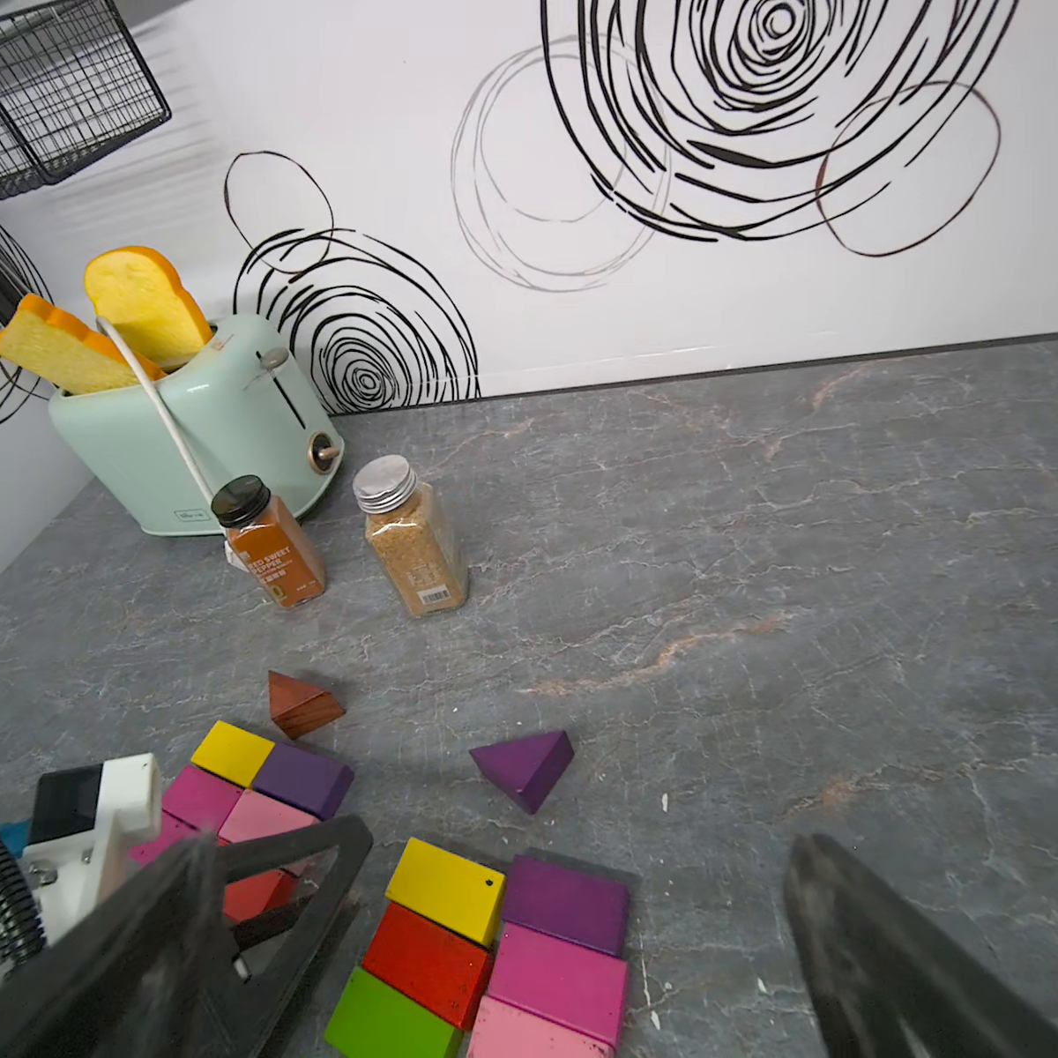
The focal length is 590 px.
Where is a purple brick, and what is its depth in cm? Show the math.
Pixel: (568, 902)
Endpoints: (507, 887), (627, 921)
Apparent span = sqrt((627 - 507)^2 + (921 - 887)^2) = 125 px
Real span ≈ 6.1 cm
Distance from the camera = focal length * real span / apparent span = 590 * 6.1 / 125 = 28.8 cm
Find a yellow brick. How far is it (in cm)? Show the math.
Pixel: (447, 890)
Endpoints: (397, 868), (499, 912)
Apparent span = sqrt((499 - 397)^2 + (912 - 868)^2) = 111 px
Real span ≈ 6.2 cm
Distance from the camera = focal length * real span / apparent span = 590 * 6.2 / 111 = 33.0 cm
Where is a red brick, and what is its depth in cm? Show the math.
Pixel: (427, 963)
Endpoints: (374, 938), (481, 994)
Apparent span = sqrt((481 - 374)^2 + (994 - 938)^2) = 121 px
Real span ≈ 6.1 cm
Distance from the camera = focal length * real span / apparent span = 590 * 6.1 / 121 = 29.7 cm
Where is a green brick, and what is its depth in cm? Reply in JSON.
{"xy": [390, 1023], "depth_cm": 27.8}
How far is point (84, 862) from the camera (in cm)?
24.6
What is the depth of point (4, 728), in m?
0.510
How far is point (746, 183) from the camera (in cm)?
50.5
